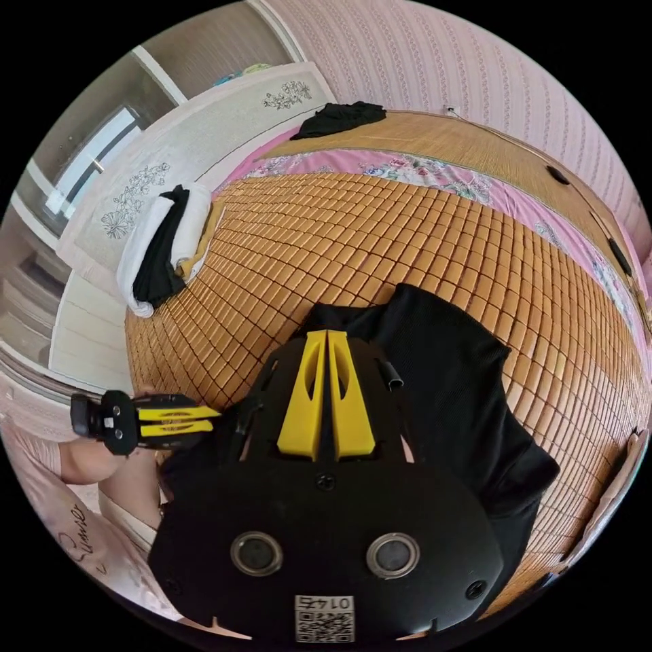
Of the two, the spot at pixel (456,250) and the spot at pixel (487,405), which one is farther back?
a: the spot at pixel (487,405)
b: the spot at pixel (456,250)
b
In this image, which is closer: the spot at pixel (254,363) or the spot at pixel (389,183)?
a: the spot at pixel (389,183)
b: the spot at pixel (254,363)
b
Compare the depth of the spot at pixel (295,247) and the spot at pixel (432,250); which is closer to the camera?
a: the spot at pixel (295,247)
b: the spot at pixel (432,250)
b
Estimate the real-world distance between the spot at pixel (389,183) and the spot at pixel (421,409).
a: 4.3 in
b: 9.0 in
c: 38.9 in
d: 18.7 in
d
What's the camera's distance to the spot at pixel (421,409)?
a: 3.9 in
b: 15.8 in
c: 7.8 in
c
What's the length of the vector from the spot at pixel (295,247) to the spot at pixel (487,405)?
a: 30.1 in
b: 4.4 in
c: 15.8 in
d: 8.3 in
c
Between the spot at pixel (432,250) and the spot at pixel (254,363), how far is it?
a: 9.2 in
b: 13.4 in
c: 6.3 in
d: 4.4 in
b
